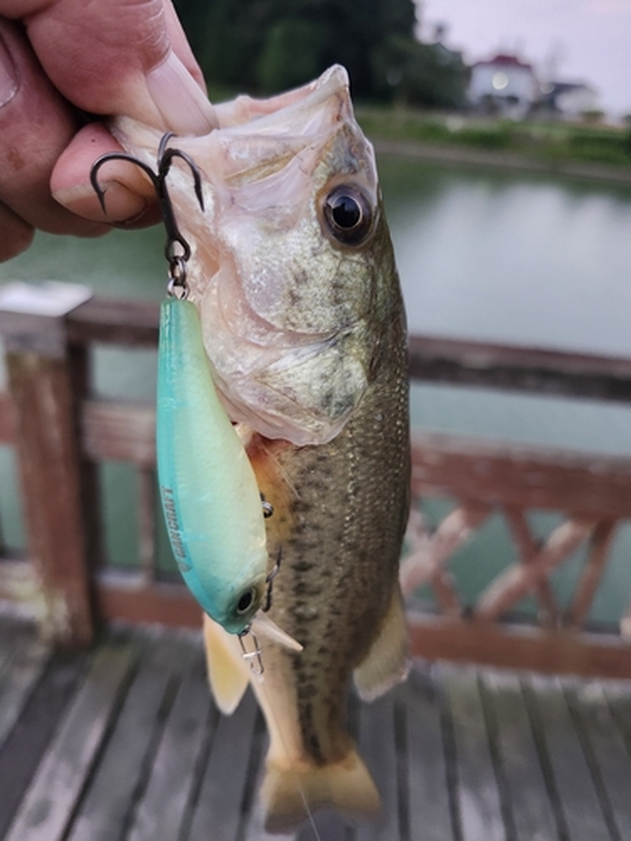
The teal fishing lure near 206,451 sits 13.1 centimetres from the camera.
From where the picture was taken, the treble hook near 160,194 is about 12.8 centimetres away.
Measured from the camera, the surface at 202,143 is 14.1 centimetres away.
From the lens, the surface at 270,448 is about 16.1 centimetres away.
By my estimate, the surface at 342,126 is 15.0 centimetres from the camera.
The actual distance between the treble hook near 160,194 and the teal fishing lure near 206,451 is close to 3.9 centimetres.
From the lens, the surface at 61,52 is about 13.6 centimetres away.
